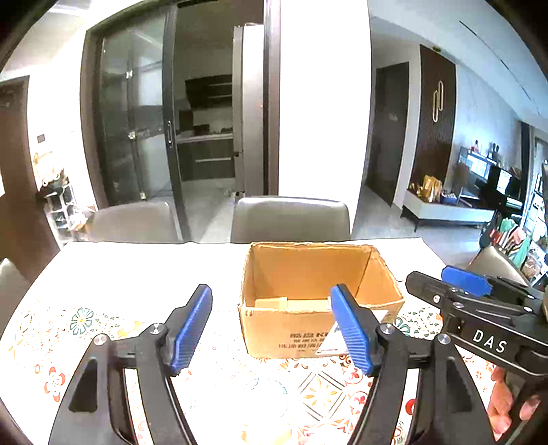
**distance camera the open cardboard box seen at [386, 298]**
29.1 cm.

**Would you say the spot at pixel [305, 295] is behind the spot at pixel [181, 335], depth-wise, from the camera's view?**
Yes.

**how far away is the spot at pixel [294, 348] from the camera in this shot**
29.1 cm.

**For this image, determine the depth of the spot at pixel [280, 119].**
113.4 cm.

